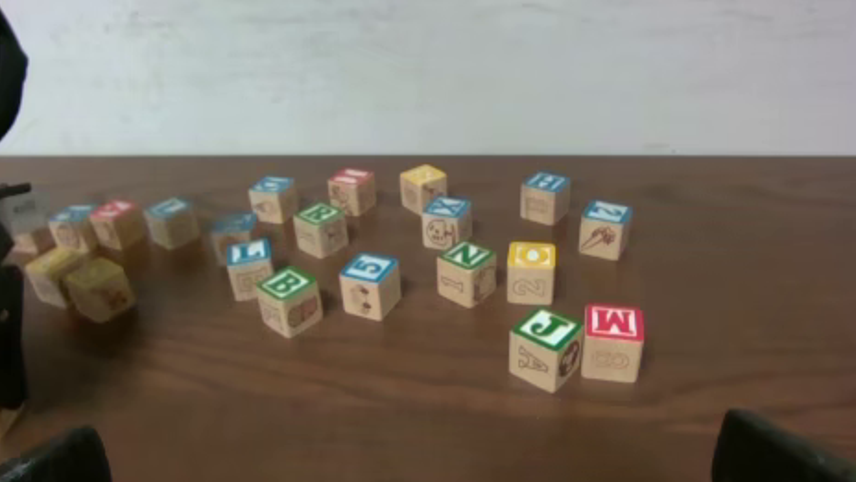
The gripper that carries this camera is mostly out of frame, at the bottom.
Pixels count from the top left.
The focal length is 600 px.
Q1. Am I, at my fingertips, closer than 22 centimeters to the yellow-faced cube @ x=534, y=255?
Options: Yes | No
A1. No

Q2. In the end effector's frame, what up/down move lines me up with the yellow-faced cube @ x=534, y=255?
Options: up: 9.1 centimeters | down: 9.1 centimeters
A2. down: 9.1 centimeters

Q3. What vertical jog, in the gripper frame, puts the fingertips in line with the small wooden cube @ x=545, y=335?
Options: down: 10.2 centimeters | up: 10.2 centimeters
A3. down: 10.2 centimeters

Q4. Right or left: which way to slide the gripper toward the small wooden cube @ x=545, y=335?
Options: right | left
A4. right

